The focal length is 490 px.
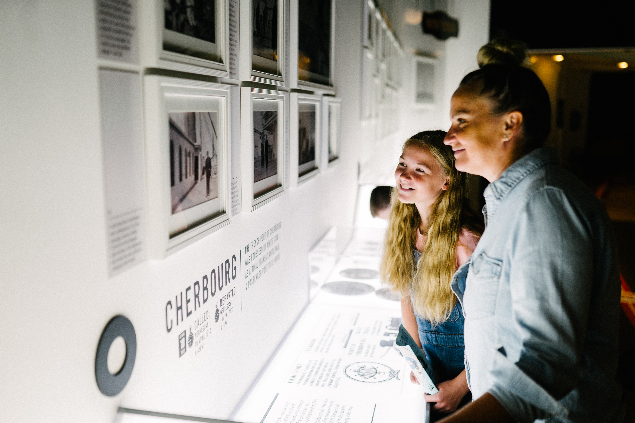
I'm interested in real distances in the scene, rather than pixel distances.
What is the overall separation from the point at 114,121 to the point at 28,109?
18 centimetres

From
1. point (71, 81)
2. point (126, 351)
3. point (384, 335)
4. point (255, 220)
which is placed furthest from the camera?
point (384, 335)

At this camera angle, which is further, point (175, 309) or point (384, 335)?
point (384, 335)

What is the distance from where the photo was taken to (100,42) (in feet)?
3.11

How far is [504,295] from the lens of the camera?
105 cm

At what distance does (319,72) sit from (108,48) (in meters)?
1.76

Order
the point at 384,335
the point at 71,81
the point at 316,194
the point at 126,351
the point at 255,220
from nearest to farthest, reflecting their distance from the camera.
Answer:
1. the point at 71,81
2. the point at 126,351
3. the point at 255,220
4. the point at 384,335
5. the point at 316,194

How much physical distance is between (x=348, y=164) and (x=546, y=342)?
9.77 feet

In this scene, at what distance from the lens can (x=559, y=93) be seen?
14.1m

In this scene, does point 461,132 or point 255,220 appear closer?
point 461,132

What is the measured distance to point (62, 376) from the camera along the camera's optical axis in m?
0.93

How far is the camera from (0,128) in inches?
31.4

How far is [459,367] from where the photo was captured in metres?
1.99

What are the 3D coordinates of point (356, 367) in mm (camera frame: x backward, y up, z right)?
(-1983, -632, 156)

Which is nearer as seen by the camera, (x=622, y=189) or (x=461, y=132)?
(x=461, y=132)

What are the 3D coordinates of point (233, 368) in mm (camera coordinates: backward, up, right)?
(-1740, -555, -299)

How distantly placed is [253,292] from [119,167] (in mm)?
1007

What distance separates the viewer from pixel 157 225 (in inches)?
44.9

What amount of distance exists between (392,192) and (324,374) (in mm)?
858

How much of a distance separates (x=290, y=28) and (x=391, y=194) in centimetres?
87

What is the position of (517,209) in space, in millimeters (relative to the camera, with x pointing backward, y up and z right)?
(-1019, 4, 414)

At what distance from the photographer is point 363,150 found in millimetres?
4223

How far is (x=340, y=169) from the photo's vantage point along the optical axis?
355 centimetres
